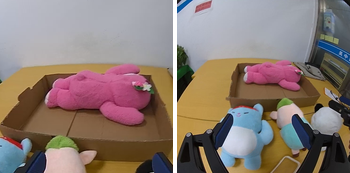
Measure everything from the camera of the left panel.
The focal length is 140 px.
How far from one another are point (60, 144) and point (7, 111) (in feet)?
1.36

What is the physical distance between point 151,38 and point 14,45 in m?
1.00

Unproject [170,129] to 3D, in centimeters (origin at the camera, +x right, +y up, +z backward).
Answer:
(19.6, -9.6, -28.5)

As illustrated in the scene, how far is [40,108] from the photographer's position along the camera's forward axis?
1.715ft

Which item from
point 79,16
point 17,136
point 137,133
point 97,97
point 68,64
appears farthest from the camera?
point 68,64

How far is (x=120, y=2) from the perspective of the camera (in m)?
0.78

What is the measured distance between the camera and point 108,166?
0.967ft

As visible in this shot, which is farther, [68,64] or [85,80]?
[68,64]

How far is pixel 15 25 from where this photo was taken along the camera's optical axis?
3.115ft

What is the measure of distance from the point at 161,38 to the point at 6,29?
3.748 ft

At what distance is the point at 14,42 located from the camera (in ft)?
3.34

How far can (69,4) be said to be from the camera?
0.84 metres

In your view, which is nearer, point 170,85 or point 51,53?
point 170,85

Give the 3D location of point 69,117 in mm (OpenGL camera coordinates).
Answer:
(-56, -99, -465)

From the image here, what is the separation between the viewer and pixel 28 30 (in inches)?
37.67

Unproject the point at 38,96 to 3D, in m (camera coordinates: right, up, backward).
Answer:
(-0.191, -0.037, -0.553)

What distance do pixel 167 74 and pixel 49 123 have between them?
0.73m

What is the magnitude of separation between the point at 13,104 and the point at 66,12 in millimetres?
655

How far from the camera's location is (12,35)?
99.2 centimetres

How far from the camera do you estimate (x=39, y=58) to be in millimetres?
1050

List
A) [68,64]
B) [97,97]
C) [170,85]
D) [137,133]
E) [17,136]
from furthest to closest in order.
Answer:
[68,64] → [170,85] → [97,97] → [137,133] → [17,136]

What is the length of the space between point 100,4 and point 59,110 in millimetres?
698
